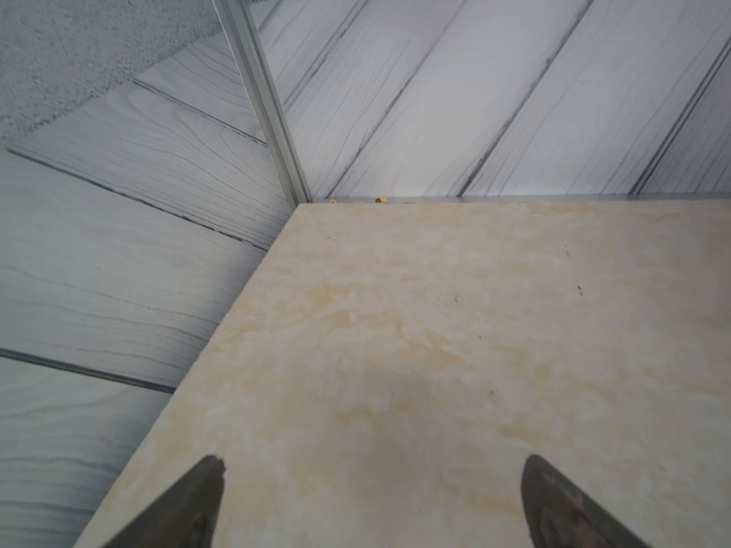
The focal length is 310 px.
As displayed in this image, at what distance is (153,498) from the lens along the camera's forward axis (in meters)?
0.242

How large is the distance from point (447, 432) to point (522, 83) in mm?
364

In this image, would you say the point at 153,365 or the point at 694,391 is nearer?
the point at 694,391

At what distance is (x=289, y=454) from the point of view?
250mm

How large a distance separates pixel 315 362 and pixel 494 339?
6.94 inches

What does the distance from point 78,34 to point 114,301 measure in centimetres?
21.8

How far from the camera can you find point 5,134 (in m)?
0.228

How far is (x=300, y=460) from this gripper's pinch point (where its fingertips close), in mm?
185

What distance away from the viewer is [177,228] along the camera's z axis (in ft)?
1.157

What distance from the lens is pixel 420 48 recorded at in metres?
0.363

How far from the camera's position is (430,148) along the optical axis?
1.398 feet

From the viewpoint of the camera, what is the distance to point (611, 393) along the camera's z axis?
0.246 m

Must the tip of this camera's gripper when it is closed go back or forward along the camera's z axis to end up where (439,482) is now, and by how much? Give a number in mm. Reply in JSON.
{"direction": "forward", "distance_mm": 129}

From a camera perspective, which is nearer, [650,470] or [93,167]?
[650,470]

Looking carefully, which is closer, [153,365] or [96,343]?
[96,343]

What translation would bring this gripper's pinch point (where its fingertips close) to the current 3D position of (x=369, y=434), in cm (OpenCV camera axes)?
(0.4, 7.1, 15.9)

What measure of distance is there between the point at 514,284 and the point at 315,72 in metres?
0.341

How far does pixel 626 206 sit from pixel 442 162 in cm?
23.5

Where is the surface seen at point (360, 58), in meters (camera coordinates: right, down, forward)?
(-0.006, -0.240, 0.381)

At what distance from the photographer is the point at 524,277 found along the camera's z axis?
0.341 metres

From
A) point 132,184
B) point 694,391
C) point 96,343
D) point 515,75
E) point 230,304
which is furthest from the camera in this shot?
point 230,304

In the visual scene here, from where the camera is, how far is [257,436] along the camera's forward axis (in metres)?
0.265

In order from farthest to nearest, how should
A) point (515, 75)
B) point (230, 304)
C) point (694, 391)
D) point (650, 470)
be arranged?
point (230, 304) → point (515, 75) → point (694, 391) → point (650, 470)

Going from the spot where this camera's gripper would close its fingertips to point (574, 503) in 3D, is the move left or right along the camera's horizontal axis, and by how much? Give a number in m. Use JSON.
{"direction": "right", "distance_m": 0.050}

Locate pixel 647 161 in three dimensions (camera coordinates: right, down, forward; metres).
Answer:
(0.347, -0.130, 0.389)

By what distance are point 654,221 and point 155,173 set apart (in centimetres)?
57.0

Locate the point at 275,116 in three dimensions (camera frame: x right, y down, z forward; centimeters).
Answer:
(-12.6, -20.4, 43.8)
